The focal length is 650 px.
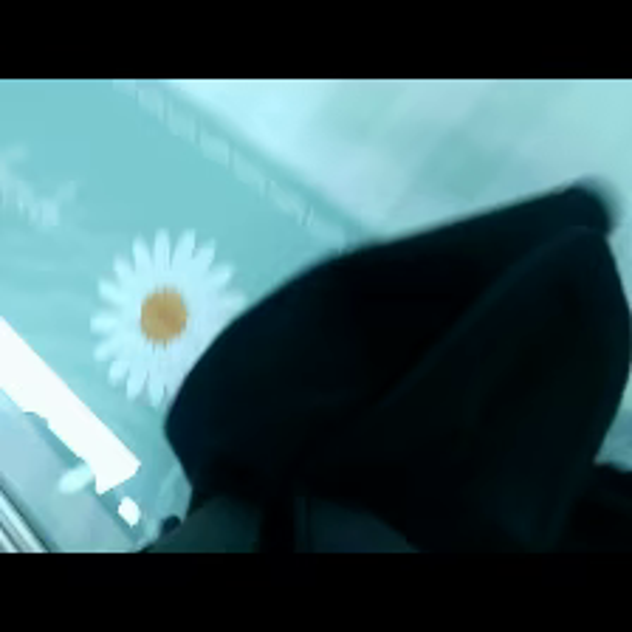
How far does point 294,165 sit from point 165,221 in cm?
10.6

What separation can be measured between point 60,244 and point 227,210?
5.96 inches

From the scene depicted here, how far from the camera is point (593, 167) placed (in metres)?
0.34

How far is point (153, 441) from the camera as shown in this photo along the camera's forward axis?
0.46 meters

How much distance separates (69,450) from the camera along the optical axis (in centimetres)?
48.9

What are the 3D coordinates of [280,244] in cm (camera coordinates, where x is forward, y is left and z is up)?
(42.6, -0.4, 7.1)

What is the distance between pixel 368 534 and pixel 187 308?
0.33 metres

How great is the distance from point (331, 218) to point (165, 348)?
0.490 ft

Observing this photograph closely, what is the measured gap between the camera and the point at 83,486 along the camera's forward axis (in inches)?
18.93

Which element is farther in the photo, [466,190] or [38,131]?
[38,131]

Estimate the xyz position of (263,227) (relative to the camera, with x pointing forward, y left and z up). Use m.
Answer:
(0.433, 0.007, 0.083)

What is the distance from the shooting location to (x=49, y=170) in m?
0.52

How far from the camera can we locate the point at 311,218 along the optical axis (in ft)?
1.37

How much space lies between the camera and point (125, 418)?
18.51 inches

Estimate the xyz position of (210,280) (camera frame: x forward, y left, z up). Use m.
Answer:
(0.448, 0.044, 0.049)

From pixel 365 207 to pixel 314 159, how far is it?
51mm

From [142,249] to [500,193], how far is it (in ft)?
0.82

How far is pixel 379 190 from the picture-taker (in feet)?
1.31

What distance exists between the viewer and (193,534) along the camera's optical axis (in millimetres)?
136
